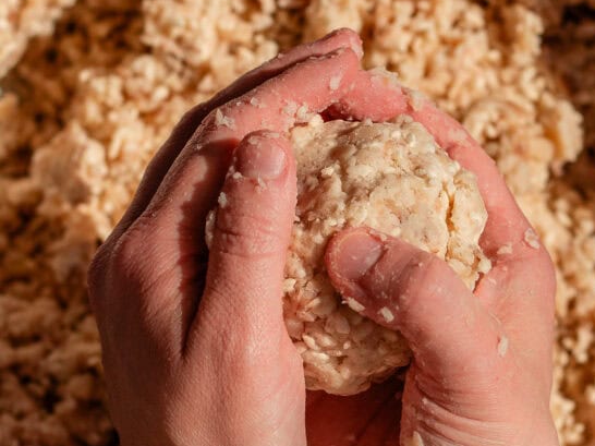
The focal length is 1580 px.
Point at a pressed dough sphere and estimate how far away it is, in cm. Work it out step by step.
Pixel: (386, 206)
Edges: (324, 388), (404, 119)
Apparent size = sqrt((404 - 324)**2 + (388 - 119)**2) = 281 px
Real size ~ 8.2 cm
Depth = focal length * real size / apparent size = 1580 * 8.2 / 281 = 46.1 cm
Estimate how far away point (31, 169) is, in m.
0.589
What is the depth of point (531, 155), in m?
0.571
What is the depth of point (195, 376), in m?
0.430
